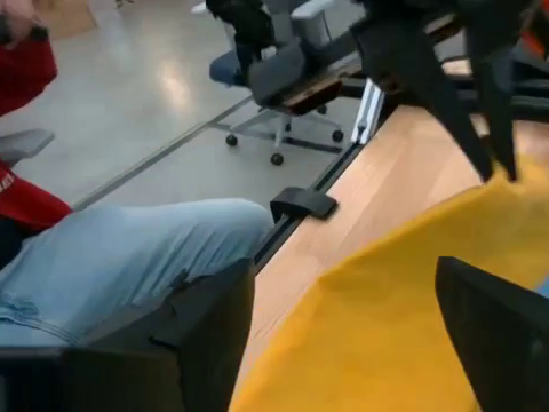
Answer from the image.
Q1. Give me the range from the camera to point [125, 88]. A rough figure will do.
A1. It's 336 cm away.

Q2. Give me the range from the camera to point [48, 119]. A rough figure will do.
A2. It's 303 cm away.

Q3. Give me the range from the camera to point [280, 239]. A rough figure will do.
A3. It's 32 cm away.

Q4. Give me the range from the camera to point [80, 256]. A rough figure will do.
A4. It's 59 cm away.

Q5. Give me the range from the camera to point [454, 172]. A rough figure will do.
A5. It's 35 cm away.

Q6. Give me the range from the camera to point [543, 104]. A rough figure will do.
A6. It's 38 cm away.

